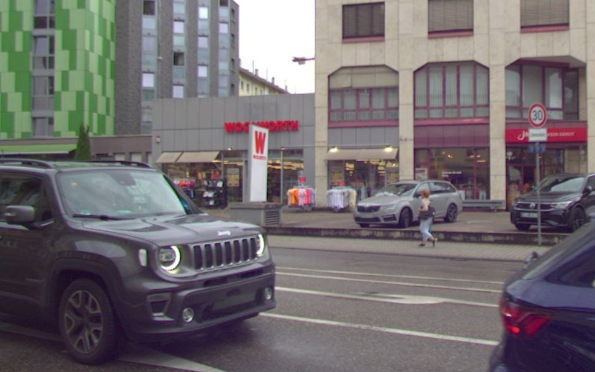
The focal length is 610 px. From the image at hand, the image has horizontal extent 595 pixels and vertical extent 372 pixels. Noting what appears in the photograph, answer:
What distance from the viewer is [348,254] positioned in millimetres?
15524

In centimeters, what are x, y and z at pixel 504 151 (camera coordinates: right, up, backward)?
(956, 153, -2725)

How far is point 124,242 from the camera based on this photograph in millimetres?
5129

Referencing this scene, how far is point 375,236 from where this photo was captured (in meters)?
17.6

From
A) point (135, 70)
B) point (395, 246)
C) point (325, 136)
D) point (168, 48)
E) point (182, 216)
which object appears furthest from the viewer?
point (168, 48)

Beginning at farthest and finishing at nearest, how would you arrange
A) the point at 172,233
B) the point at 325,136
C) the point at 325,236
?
the point at 325,136 → the point at 325,236 → the point at 172,233

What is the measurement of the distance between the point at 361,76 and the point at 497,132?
23.2 feet

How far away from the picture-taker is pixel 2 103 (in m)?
42.7

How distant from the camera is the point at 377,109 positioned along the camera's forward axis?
29671mm

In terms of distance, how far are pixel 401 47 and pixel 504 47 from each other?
480 centimetres

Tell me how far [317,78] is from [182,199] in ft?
79.3

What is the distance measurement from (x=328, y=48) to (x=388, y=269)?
65.5 feet

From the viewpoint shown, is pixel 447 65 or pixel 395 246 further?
pixel 447 65

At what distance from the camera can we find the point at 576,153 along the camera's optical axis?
95.9 feet

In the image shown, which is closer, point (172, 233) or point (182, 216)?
point (172, 233)

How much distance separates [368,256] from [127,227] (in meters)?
10.1

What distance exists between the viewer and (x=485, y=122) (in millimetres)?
27468

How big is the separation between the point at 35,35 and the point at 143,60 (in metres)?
7.34

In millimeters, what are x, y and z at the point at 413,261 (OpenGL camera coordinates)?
(2736, -1724, -14102)

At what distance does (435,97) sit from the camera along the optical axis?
93.8 ft

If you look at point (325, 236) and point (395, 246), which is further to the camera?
point (325, 236)

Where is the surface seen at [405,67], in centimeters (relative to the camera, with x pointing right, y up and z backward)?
(518, 547, -2863)

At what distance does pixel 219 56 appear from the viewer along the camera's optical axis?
62.2 m
